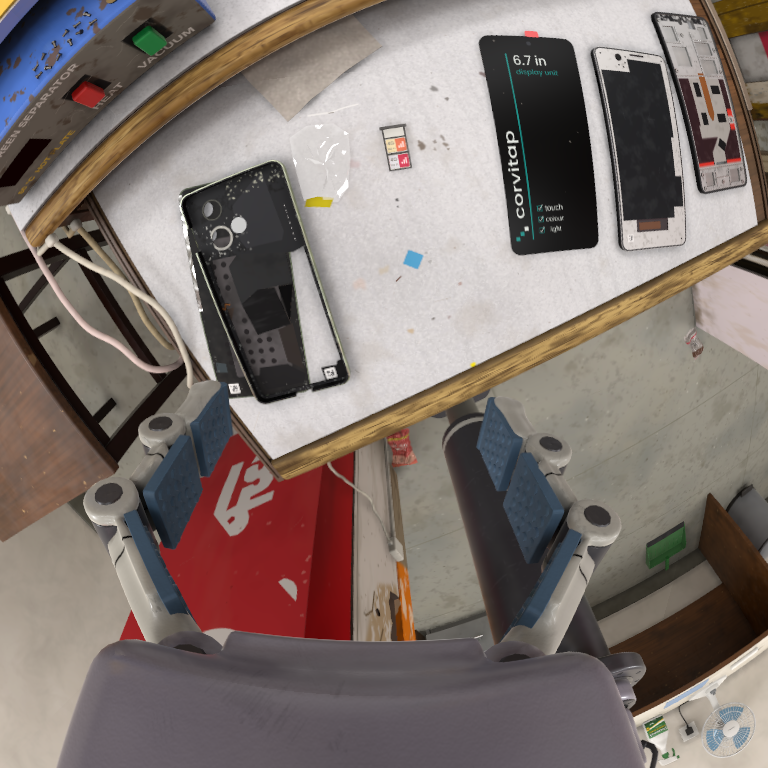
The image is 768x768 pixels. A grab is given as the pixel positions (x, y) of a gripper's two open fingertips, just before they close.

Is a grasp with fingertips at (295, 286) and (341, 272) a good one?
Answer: Yes

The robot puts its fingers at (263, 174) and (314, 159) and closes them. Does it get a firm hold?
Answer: No

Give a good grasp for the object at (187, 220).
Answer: [[298, 279], [335, 268]]

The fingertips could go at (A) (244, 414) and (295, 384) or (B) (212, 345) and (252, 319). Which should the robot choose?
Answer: B

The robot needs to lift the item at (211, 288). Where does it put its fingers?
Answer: [[217, 343], [248, 324]]

